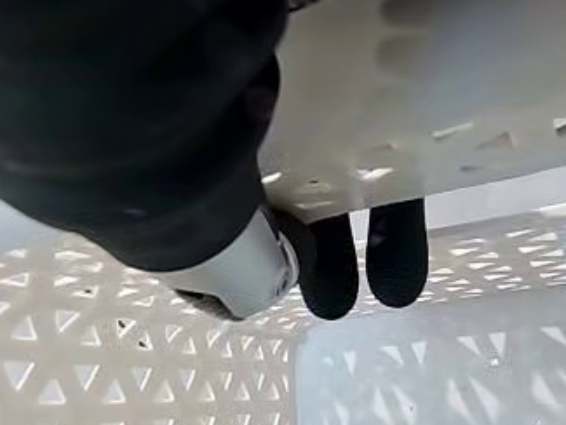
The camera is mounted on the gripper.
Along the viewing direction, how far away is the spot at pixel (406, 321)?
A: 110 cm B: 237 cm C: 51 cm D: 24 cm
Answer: D
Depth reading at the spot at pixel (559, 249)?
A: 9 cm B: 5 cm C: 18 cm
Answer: C
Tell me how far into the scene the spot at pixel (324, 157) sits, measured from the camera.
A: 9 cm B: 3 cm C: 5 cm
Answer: A
